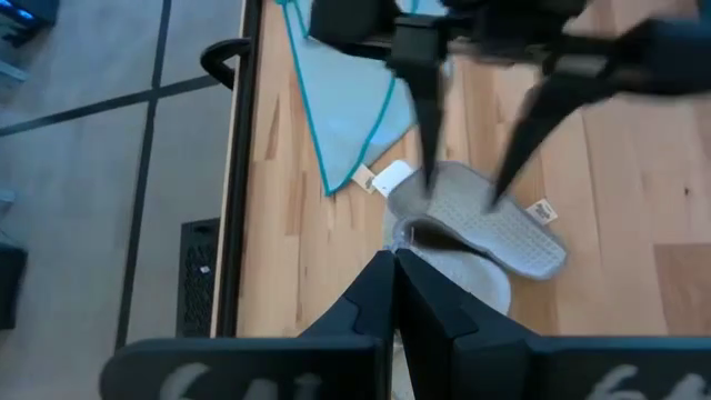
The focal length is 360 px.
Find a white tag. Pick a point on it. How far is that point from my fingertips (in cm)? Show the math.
Where the fingertips would meet: at (392, 266), depth ≈ 11.0 cm
White tag: at (398, 170), depth ≈ 45.5 cm
Forward = object depth − fingertip depth = 45.5 − 11.0 = 34.5 cm
Right of the fingertips ≈ 4.0 cm
Down from the fingertips ≈ -6.1 cm
Total distance = √(forward² + right² + down²) = √(34.5² + 4.0² + (-6.1)²) = 35.3 cm
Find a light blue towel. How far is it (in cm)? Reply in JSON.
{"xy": [357, 100], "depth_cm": 50.3}
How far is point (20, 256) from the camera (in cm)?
211.9
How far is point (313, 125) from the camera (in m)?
0.52
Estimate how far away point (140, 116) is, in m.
2.02
